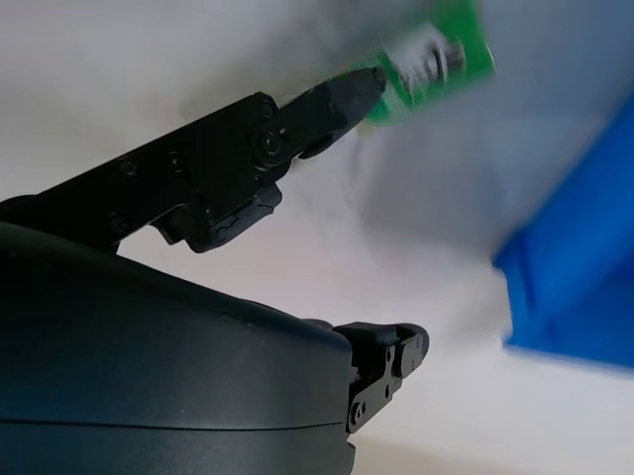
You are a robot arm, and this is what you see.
- distance the surface at (505, 68) and the surface at (516, 187)
Tell me briefly.
- About 83 millimeters apart.
- Find a packet. Give the pixel, then the depth in millimetres.
- (440, 60), 164 millimeters
- In this image, is the surface at (508, 148) over 400 millimeters away from the camera?
- No
